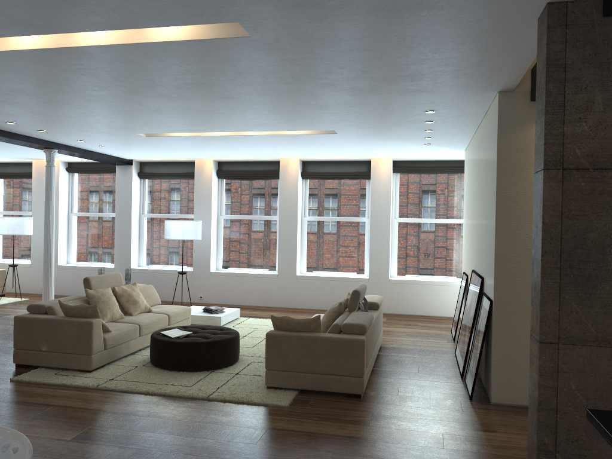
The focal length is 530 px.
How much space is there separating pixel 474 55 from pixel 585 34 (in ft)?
3.52

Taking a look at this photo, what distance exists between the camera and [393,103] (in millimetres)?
5635

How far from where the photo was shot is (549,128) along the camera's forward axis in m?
3.07

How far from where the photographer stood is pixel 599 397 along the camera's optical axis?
3.02 meters

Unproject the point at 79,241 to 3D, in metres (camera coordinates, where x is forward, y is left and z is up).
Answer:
(12.06, 5.16, -0.28)

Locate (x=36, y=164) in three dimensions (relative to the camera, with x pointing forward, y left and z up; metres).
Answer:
(11.91, 6.05, 1.46)

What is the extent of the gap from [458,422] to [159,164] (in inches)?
350

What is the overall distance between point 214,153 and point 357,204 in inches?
118

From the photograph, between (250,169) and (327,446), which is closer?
(327,446)

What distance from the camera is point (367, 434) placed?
14.0 ft

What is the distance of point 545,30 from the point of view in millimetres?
3094

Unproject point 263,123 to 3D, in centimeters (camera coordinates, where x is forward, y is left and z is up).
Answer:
(692, 55, 138)

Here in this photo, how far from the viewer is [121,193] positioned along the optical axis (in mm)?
11469

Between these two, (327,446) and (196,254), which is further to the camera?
(196,254)

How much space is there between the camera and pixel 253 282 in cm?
1083

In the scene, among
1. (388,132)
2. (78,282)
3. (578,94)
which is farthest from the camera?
(78,282)

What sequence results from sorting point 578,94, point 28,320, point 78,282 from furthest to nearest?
point 78,282 → point 28,320 → point 578,94

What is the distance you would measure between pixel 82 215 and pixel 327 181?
568 centimetres

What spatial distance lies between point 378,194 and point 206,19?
7.19 m

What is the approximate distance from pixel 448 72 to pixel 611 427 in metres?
3.25

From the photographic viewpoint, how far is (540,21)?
3245 millimetres

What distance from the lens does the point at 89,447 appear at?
3921mm

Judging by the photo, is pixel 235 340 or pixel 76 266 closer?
pixel 235 340
